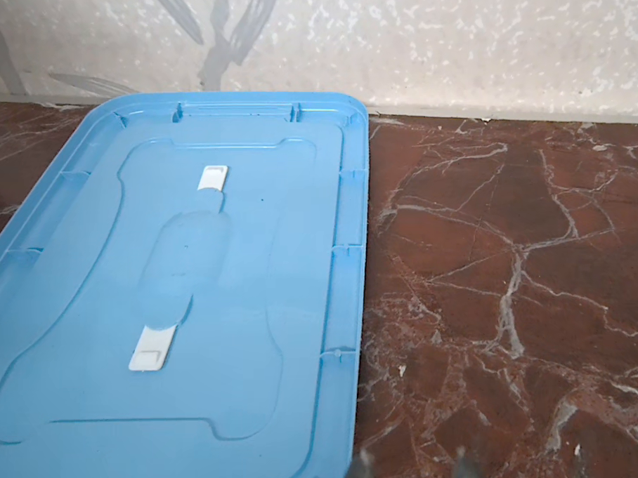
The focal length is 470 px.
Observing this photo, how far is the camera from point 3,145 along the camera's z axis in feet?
1.53

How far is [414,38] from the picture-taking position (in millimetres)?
426

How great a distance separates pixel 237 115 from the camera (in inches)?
17.68

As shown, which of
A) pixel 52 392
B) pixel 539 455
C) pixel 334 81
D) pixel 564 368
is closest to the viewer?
pixel 539 455

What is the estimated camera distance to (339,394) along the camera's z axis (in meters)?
0.28

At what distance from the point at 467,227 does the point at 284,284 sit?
0.14 m

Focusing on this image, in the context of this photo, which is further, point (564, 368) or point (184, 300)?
point (184, 300)

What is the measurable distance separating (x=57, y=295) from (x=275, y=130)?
197mm

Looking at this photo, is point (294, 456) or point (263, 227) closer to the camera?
point (294, 456)

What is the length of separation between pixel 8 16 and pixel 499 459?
21.59 inches

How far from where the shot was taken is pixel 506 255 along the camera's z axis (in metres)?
0.32

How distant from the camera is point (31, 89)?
0.55 meters

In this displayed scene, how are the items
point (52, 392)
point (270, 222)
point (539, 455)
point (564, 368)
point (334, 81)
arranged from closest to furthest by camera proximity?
point (539, 455) → point (564, 368) → point (52, 392) → point (270, 222) → point (334, 81)

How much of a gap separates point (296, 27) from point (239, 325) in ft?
0.89

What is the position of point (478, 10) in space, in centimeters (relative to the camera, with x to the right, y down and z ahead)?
(14.3, -19.1, 39.6)

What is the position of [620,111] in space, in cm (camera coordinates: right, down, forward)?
(30.5, -12.1, 42.9)

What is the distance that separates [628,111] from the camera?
0.43m

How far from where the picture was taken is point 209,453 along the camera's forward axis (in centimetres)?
26.6

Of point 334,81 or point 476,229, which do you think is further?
point 334,81

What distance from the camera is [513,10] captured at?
0.39m

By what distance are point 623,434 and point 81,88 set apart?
0.56m

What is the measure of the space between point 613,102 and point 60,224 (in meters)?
0.49

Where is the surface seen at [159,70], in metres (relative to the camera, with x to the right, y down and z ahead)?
(-0.153, -0.160, 0.504)
